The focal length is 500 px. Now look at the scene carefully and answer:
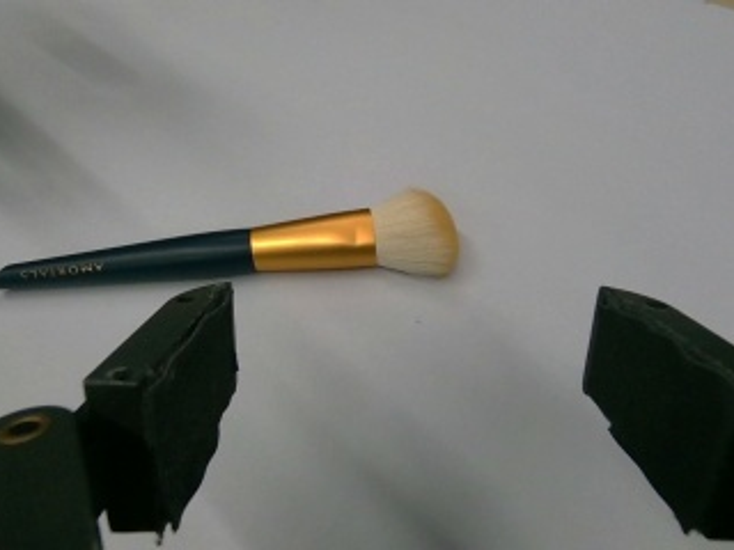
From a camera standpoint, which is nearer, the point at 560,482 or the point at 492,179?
the point at 560,482

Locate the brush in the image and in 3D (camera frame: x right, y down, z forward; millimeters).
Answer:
(255, 250), at (-42, -9, 188)

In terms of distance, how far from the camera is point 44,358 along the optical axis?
0.581ft

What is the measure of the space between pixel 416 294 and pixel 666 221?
114mm

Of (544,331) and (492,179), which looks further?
(492,179)

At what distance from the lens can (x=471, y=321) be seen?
184mm

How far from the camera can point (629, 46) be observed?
0.289 meters

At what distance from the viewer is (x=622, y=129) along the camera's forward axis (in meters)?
0.246

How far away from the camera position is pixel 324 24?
306 mm

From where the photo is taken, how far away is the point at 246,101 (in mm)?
261

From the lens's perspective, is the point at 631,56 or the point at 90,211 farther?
the point at 631,56

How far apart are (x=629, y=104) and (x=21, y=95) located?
0.324 m

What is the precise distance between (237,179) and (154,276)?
0.062 metres

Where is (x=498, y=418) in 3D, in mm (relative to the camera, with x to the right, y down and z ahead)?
(43, 47, 163)

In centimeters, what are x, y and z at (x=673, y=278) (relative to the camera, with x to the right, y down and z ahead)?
(11.9, 0.1, 19.4)

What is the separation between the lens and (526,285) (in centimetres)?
19.3

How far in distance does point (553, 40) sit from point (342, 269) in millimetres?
206

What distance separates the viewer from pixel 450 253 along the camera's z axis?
0.613ft
